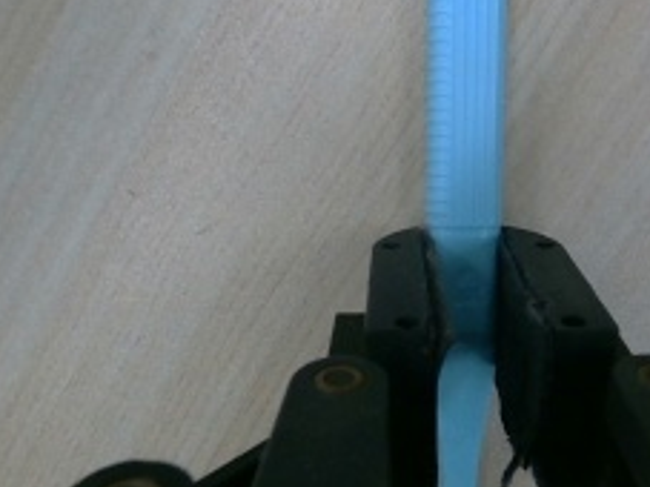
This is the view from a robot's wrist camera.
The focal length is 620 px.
Operator: What distance is the surface at (419, 462) from the camera at in inches? Just the number.
Robot: 2.8
Operator: How far from the camera would you say the surface at (468, 454) is in inches? Just the number.
Robot: 3.8
Operator: Along the viewing direction, how far away is the surface at (110, 101) in inches? Just the number.
Robot: 4.3
Operator: depth from camera for the surface at (345, 273)
Answer in inches. Just the number.
Robot: 4.3
Operator: In this picture, how far from the camera is the surface at (173, 52) in inches? Just the number.
Robot: 4.2
